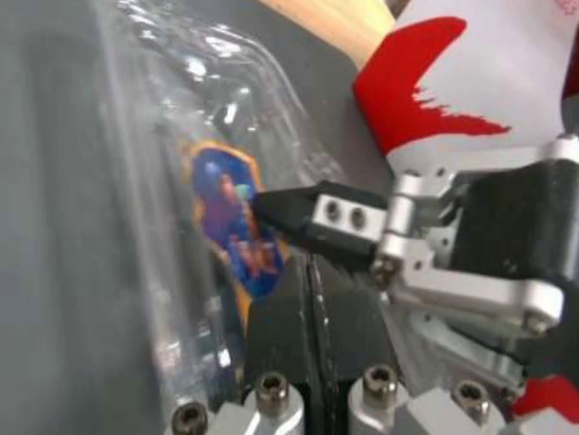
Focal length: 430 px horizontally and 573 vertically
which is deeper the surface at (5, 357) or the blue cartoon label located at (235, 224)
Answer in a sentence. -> Between the surface at (5, 357) and the blue cartoon label located at (235, 224), the greater distance from the camera belongs to the blue cartoon label located at (235, 224).
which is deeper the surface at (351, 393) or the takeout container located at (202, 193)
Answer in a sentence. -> Between the surface at (351, 393) and the takeout container located at (202, 193), the greater distance from the camera belongs to the takeout container located at (202, 193).
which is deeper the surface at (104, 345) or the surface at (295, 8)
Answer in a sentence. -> Between the surface at (104, 345) and the surface at (295, 8), the greater distance from the camera belongs to the surface at (295, 8).
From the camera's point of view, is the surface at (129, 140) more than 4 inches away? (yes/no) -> Yes.
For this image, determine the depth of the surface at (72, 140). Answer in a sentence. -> Along the camera's viewing axis, the surface at (72, 140) is 6.6 inches out.
